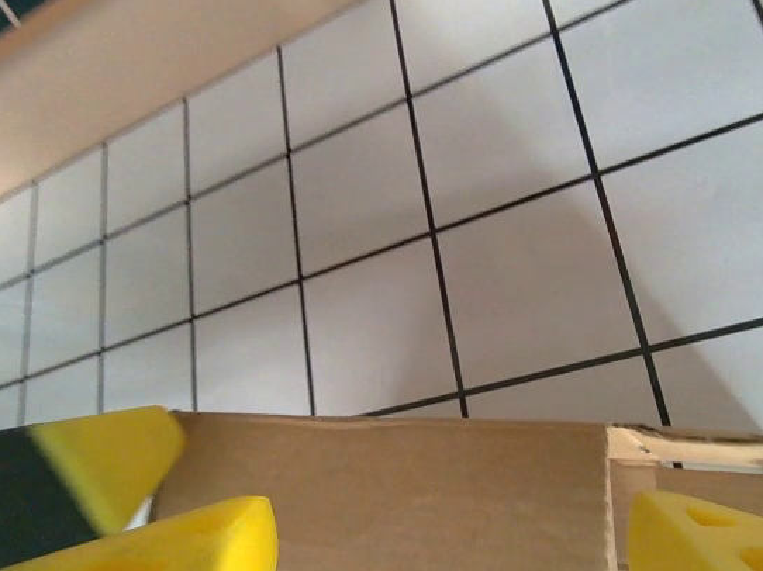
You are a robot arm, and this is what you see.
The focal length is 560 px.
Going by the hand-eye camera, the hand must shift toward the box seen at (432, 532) down.
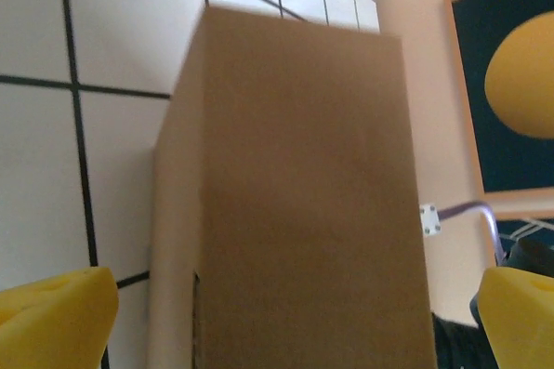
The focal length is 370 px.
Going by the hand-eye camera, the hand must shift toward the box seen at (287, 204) up.
